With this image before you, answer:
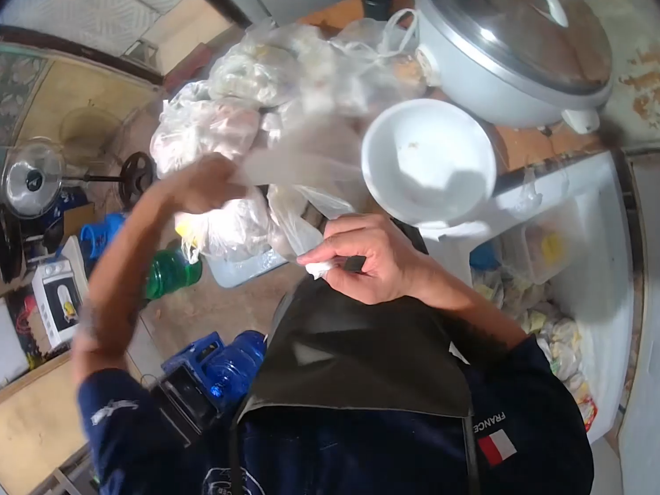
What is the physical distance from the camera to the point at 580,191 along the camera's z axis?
0.514 meters

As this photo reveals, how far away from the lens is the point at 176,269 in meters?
1.421

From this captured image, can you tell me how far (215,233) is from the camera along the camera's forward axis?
0.586 m

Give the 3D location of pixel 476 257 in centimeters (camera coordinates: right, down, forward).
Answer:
(54.4, 3.2, 91.1)

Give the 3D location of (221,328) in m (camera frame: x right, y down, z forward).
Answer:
(-0.701, 0.509, 1.605)

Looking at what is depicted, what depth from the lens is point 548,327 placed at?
840 mm

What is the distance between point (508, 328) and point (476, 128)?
1.285 ft

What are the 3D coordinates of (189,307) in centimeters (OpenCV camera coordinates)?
(-94.7, 38.9, 162.6)

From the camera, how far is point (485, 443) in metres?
0.144

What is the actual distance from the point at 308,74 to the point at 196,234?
1.448 ft

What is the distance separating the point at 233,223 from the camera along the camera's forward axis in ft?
1.860

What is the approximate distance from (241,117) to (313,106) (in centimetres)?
15.6

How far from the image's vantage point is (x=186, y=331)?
1680mm

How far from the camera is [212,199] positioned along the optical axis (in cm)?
30.9

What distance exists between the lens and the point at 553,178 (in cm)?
47.3

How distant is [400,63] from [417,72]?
42 mm

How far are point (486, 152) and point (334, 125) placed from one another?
317mm
